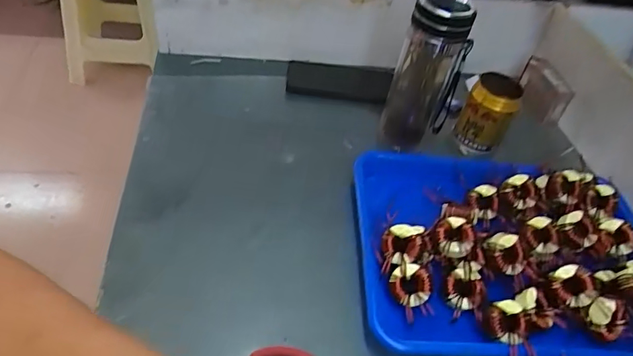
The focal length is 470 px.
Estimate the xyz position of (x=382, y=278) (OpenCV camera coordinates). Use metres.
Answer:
(0.062, 0.095, 0.449)

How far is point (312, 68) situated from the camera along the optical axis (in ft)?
2.458

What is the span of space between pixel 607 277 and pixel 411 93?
0.289 m

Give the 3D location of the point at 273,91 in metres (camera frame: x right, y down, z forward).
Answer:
(-0.063, -0.128, 0.700)

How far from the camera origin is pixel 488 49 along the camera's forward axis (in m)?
0.734

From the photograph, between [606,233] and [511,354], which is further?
[606,233]

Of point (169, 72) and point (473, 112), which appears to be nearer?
point (473, 112)

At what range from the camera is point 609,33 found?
2.570 ft

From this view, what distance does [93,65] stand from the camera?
6.419ft

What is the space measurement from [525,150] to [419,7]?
1.098 feet

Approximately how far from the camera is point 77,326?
0.264m

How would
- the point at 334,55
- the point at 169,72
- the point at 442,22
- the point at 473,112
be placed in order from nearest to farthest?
1. the point at 442,22
2. the point at 473,112
3. the point at 169,72
4. the point at 334,55

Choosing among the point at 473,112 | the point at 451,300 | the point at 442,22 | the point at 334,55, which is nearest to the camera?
the point at 451,300

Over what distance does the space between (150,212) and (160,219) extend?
0.050 feet

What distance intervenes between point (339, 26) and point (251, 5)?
5.35 inches

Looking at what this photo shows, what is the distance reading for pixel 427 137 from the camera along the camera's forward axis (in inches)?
24.54

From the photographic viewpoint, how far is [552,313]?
451 mm

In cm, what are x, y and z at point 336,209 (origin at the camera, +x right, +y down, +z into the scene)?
(2.4, 3.7, 54.8)

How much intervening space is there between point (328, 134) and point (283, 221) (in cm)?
16.9

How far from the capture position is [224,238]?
0.492m

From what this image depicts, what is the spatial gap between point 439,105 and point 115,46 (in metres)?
1.735

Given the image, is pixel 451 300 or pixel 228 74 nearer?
pixel 451 300

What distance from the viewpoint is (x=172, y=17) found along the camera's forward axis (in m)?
0.688
